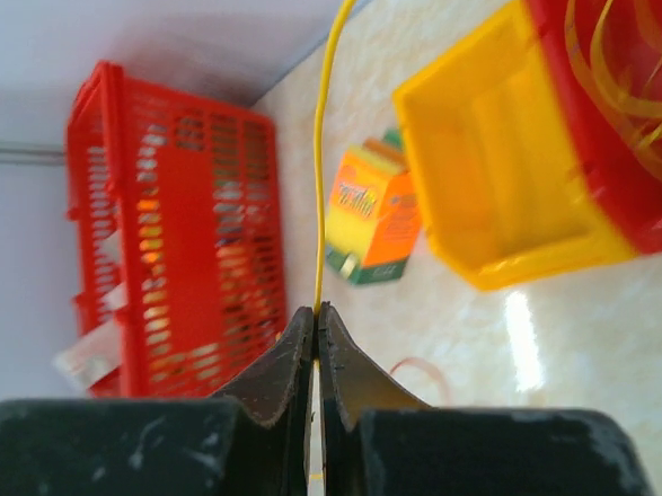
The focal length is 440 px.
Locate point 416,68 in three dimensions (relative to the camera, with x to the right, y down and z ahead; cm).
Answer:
(8.7, -18.2, 44.7)

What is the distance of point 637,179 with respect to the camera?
26.1cm

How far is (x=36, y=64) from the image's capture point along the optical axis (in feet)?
1.834

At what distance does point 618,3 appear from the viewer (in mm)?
283

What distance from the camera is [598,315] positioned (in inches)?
12.77

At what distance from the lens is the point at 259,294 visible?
0.628 metres

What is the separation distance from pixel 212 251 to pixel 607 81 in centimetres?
45.9

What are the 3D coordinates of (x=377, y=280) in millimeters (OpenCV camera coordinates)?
(47, 33, 453)

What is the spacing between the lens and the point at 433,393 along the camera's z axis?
0.452 metres

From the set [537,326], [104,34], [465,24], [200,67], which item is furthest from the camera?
[200,67]

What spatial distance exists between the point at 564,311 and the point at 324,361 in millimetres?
310

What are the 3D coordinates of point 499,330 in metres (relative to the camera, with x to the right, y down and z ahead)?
(0.149, 0.073, 0.390)

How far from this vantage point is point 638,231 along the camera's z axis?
0.259 meters

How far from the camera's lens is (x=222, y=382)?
58.0cm

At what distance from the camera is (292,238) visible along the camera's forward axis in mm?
643

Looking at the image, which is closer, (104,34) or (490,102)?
(490,102)

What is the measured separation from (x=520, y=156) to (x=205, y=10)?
1.262 feet

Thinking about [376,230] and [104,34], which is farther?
[104,34]

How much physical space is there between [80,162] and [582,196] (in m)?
0.746

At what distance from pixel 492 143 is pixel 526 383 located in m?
0.207

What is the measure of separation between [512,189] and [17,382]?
2.701 feet

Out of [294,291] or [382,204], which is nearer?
[382,204]

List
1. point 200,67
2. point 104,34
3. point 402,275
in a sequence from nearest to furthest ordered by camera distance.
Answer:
1. point 402,275
2. point 104,34
3. point 200,67
